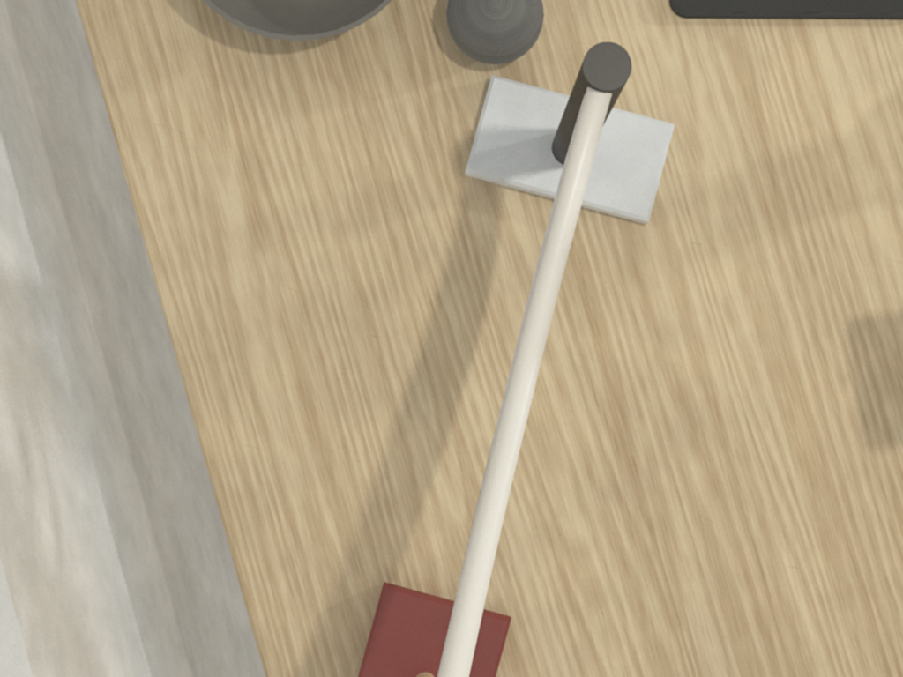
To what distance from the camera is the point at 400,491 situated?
0.915m

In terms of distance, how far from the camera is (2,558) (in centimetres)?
71.3

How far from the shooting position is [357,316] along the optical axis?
3.018 ft

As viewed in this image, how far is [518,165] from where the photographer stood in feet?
2.983

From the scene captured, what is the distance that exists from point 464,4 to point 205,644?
0.510 metres

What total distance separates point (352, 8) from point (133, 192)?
17.0 cm

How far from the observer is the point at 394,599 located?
897 millimetres

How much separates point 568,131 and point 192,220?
24.3 centimetres

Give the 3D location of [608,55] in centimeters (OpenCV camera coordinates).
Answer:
(7.0, -12.7, 69.5)

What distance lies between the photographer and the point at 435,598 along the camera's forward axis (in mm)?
899

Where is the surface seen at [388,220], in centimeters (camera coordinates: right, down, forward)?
(-3.8, -7.0, 92.3)

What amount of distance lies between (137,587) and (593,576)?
0.930 ft

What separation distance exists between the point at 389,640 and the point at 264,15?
37.2 centimetres

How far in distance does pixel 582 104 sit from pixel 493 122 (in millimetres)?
191

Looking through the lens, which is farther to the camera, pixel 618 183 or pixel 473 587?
pixel 618 183

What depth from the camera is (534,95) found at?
91.1cm

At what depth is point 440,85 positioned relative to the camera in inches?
36.47

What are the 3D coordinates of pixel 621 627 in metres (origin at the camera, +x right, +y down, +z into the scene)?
(0.100, 0.170, 0.911)

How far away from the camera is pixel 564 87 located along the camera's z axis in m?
0.926

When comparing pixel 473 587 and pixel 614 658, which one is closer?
pixel 473 587
